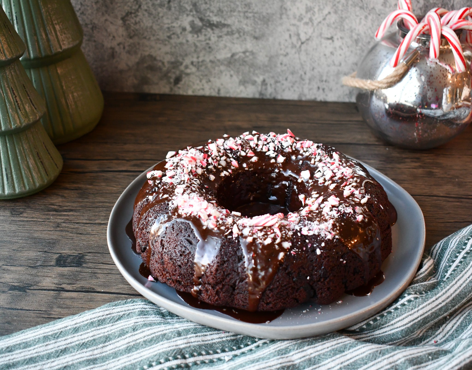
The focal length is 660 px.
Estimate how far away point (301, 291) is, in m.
0.606
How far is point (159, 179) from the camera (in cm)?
69.0
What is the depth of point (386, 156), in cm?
88.1
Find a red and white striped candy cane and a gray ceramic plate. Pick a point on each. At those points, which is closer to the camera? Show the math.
Red and white striped candy cane: at (434, 33), depth ~ 76.5 cm
Gray ceramic plate: at (302, 313), depth ~ 60.9 cm
Comparison: 60.9 < 76.5
Closer to the camera: gray ceramic plate
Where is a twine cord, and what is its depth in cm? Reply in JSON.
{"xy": [376, 82], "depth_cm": 81.6}
